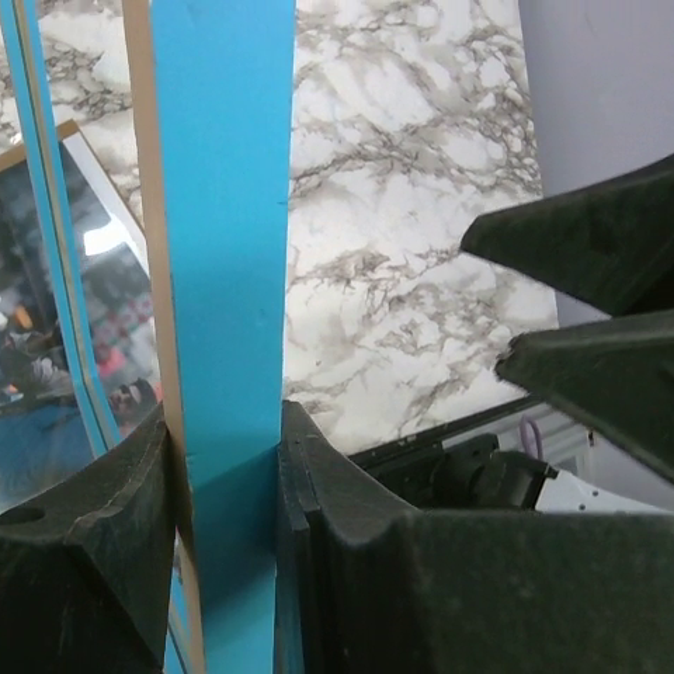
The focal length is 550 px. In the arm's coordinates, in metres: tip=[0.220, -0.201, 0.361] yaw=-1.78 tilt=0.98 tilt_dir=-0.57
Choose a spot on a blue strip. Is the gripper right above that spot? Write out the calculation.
Blue strip: at (223, 52)
Where the gripper would land: (56, 372)
Error right in the picture ≈ -0.034 m, ignoring height (the point only appears right of the landing spot because of the viewpoint)
Error up in the picture ≈ 0.055 m
Picture right, in the arm's axes = (cos(yaw), sin(yaw)) = (cos(-1.78), sin(-1.78)) = (-0.208, -0.978)
Picture up, in the arm's axes = (-sin(yaw), cos(yaw)) = (0.978, -0.208)
Move = error right × picture right + error up × picture up = -0.034 × (-0.208, -0.978) + 0.055 × (0.978, -0.208) = (0.061, 0.022) m
Target = tip + move = (0.220, -0.201) + (0.061, 0.022) = (0.281, -0.179) m
Length of the move = √(0.061² + 0.022²) = 0.065 m
Lined up (within 0.02 m)? 0.065 ≥ 0.02, so no
